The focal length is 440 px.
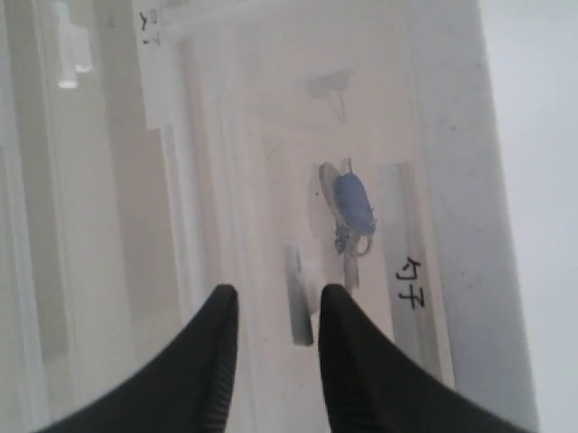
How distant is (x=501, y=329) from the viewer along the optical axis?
10.3 centimetres

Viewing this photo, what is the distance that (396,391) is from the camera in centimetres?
7.1

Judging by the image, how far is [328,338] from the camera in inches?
4.12

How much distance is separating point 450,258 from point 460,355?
0.023 meters

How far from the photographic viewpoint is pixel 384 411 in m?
0.065

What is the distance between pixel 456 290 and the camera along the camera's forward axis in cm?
10.7

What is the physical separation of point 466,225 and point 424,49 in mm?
44

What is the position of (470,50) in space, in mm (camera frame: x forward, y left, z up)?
(105, -43, 35)

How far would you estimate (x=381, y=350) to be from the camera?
0.279ft

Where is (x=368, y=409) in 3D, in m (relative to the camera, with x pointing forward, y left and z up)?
(0.069, -0.012, -0.033)

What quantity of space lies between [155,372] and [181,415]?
15 mm

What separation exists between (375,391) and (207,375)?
0.090ft

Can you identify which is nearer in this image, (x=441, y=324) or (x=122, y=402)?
(x=122, y=402)

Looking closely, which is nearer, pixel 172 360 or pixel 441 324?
pixel 172 360

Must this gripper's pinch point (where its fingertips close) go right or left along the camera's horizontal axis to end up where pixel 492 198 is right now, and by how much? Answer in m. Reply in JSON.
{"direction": "right", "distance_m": 0.048}

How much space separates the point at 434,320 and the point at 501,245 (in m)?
0.024

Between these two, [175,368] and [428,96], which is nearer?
[175,368]

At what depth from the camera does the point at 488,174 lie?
10.4 cm

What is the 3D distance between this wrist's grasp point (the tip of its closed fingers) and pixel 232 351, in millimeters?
21

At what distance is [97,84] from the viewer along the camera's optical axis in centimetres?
16.8

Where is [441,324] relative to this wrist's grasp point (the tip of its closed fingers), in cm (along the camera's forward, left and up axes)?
(-1.0, -3.8, 0.1)

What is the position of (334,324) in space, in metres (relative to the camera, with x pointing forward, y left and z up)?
(0.099, -0.010, -0.028)

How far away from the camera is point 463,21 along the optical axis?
0.106 m

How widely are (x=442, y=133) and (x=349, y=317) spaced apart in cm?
4.9
